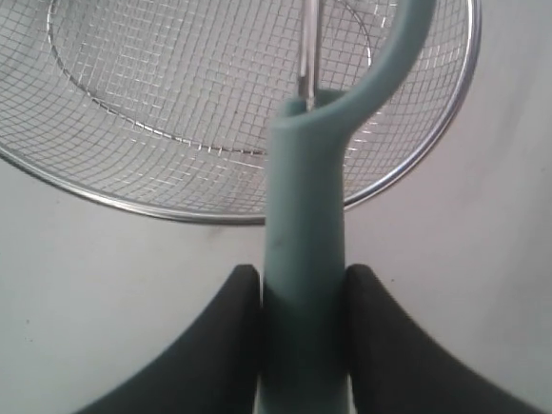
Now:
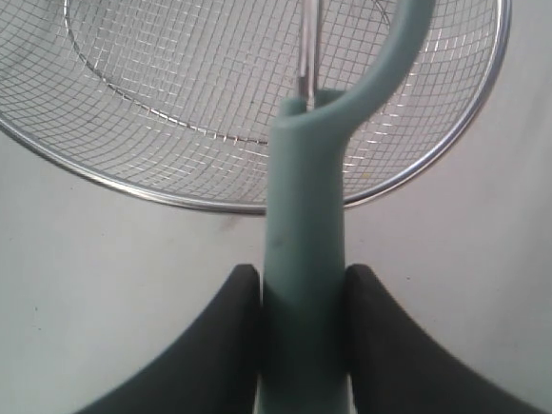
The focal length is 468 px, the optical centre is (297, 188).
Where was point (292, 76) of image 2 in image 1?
[276, 85]
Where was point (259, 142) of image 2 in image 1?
[243, 151]
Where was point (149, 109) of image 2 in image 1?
[134, 122]
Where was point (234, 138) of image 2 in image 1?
[219, 148]
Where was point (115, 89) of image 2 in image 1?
[99, 103]
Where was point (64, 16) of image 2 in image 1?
[47, 32]
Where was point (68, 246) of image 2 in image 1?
[55, 260]
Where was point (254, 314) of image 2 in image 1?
on the gripper
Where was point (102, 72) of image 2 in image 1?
[86, 87]
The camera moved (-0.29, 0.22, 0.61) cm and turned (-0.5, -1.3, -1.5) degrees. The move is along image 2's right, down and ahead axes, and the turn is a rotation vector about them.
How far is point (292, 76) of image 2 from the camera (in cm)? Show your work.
Match in image 1: (276, 85)
Lens distortion: small
Corrected for the turn = (276, 85) rotated by (0.5, 1.3, 1.5) degrees = (289, 80)
Disparity in y = 80 − 76 = 4 px, too small to triangulate
Depth by eye ≈ 28.5 cm
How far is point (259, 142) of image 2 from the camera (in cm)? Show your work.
Match in image 1: (243, 151)
Lens distortion: small
Corrected for the turn = (243, 151) rotated by (0.5, 1.3, 1.5) degrees = (255, 146)
Disparity in x = 255 − 259 = -4 px, too small to triangulate
Depth by eye ≈ 28.4 cm
